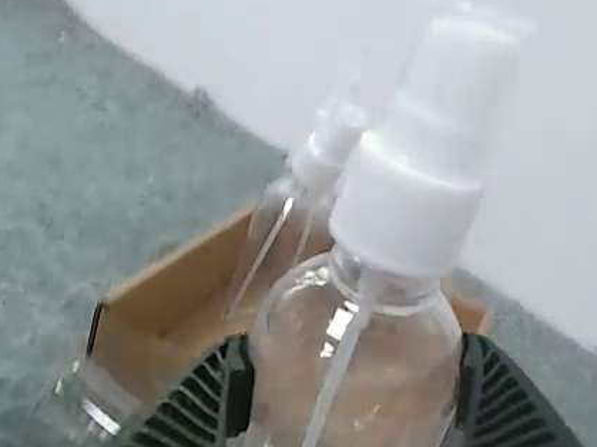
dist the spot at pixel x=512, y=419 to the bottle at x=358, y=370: 2.9 cm
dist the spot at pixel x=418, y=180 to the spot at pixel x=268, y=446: 6.2 cm
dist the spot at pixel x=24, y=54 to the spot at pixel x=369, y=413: 54.7 cm
